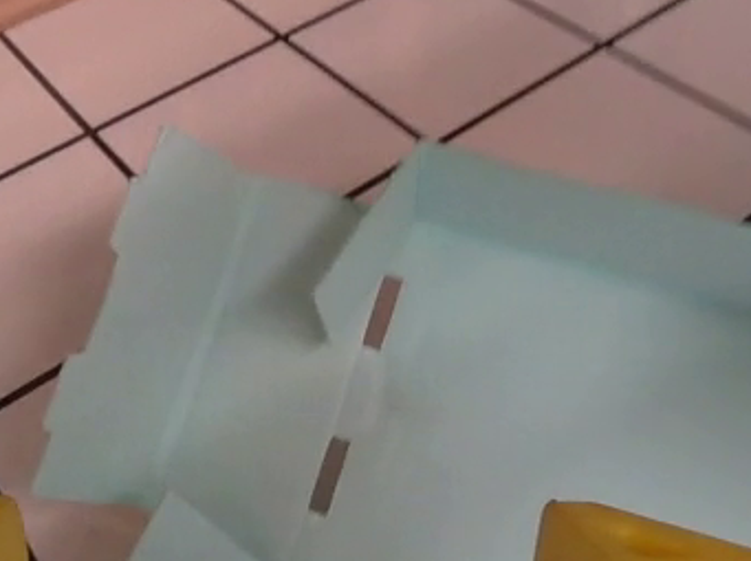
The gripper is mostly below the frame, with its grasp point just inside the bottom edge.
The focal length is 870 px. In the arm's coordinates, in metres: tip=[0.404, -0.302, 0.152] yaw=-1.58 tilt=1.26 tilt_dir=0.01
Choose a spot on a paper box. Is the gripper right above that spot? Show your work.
Paper box: at (560, 357)
Going straight down, the gripper lands: below the image
Error right in the image ≈ 0.071 m
Error up in the image ≈ 0.102 m
Image right, in the arm's axes = (cos(yaw), sin(yaw)) = (cos(-1.58), sin(-1.58)) = (-0.009, -1.000)
Image up, in the arm's axes = (-sin(yaw), cos(yaw)) = (1.000, -0.009)
Move = error right × image right + error up × image up = 0.071 × (-0.009, -1.000) + 0.102 × (1.000, -0.009) = (0.101, -0.072) m
Goal = tip + move = (0.404, -0.302) + (0.101, -0.072) = (0.505, -0.374) m
Distance to move = √(0.101² + (-0.072)²) = 0.124 m
Lined up (within 0.02 m)? 0.124 ≥ 0.02, so no
